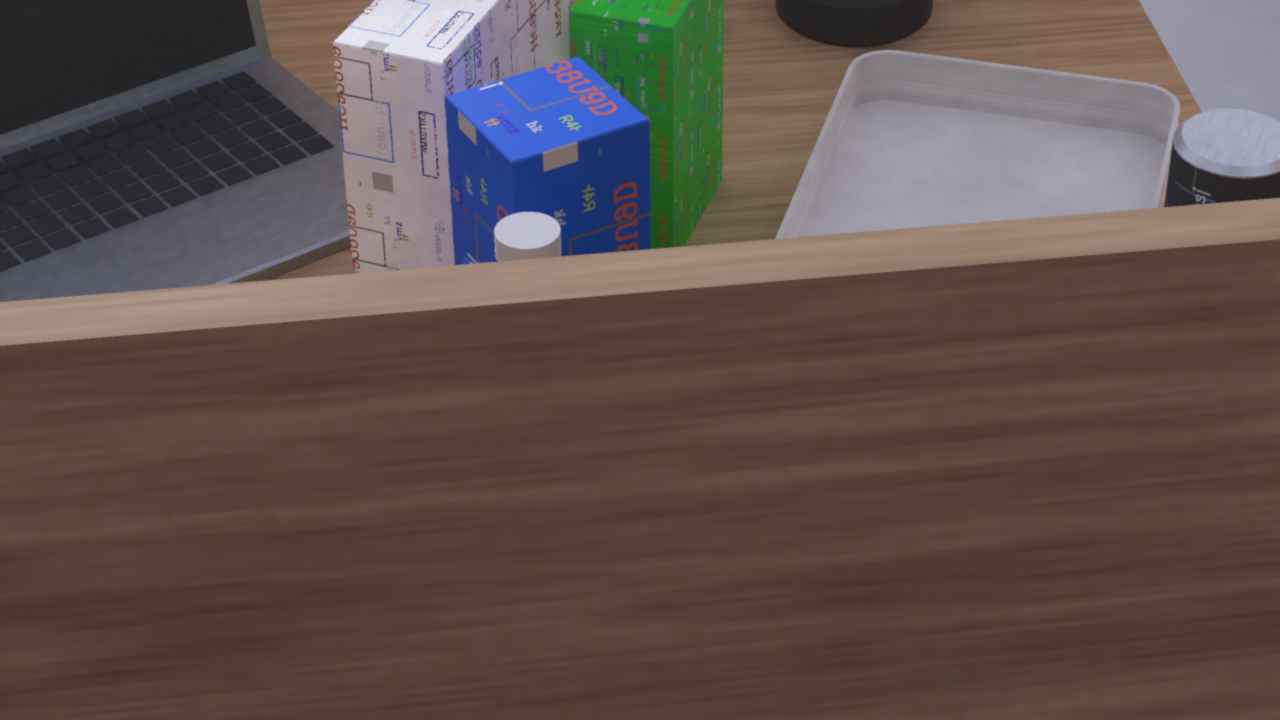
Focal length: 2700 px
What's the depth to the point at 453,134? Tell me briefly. It's roughly 4.3 feet from the lens.
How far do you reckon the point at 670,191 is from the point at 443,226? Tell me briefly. 0.6 feet or so.
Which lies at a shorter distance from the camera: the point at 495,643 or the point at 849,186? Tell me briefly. Closer: the point at 495,643
